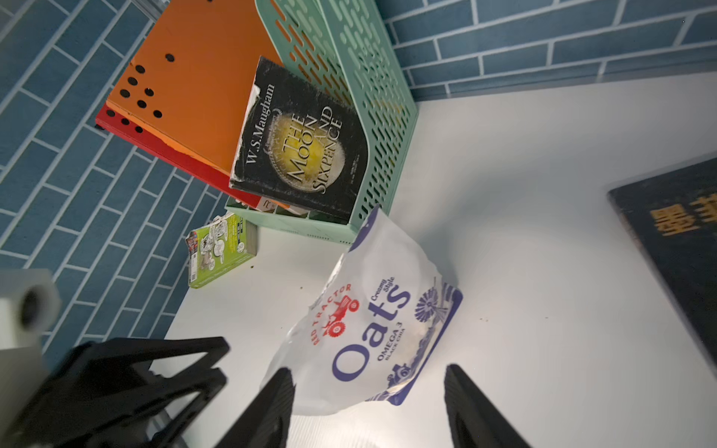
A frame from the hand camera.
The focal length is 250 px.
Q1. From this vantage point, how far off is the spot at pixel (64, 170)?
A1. Its depth is about 19.6 in.

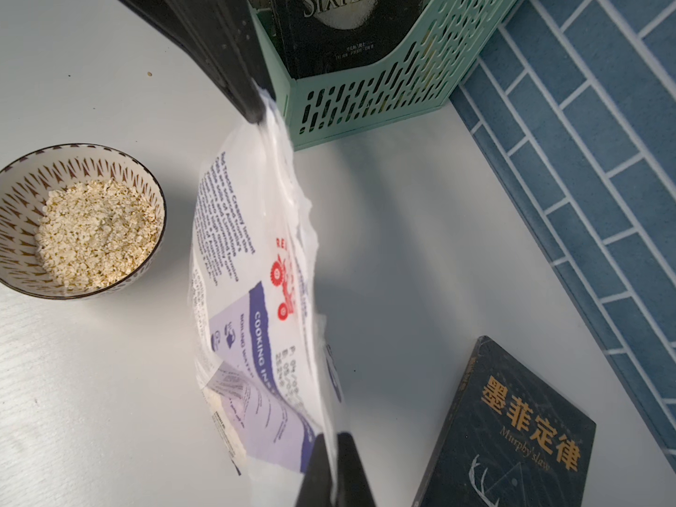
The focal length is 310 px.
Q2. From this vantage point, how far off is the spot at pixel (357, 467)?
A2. Its depth is about 2.8 in.

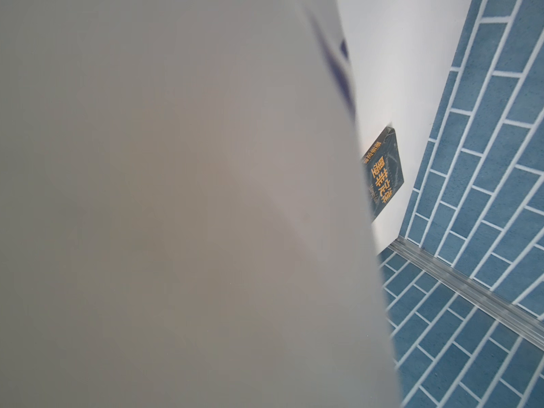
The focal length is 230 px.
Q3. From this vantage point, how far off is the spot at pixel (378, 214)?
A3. Its depth is about 19.2 in.

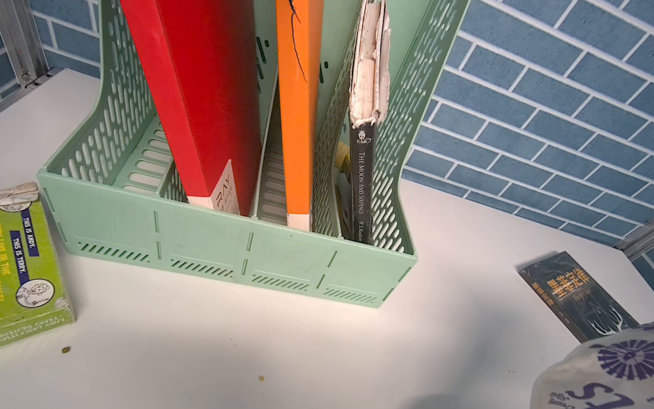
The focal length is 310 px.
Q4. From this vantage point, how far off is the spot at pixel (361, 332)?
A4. Its depth is about 12.6 in.

